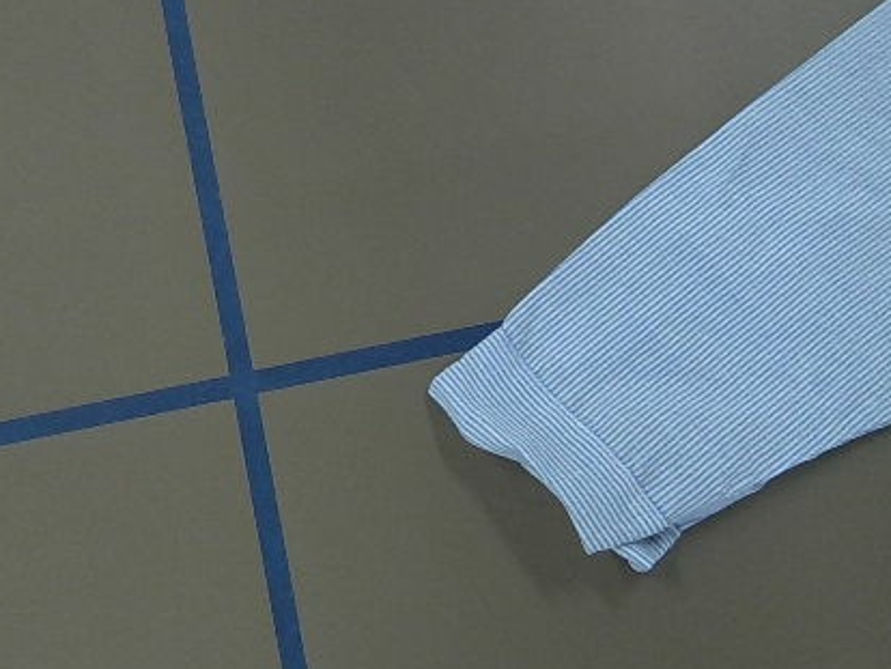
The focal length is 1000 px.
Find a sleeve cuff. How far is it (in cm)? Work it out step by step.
Pixel: (567, 463)
Edges: (461, 360), (629, 544)
Apparent span = sqrt((629 - 461)^2 + (544 - 360)^2) = 249 px
Physical span ≈ 10.0 cm
Distance from the camera = focal length * physical span / apparent span = 1000 * 10.0 / 249 = 40.2 cm
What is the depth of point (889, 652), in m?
0.410
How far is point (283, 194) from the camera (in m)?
0.432
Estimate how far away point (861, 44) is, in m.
0.448
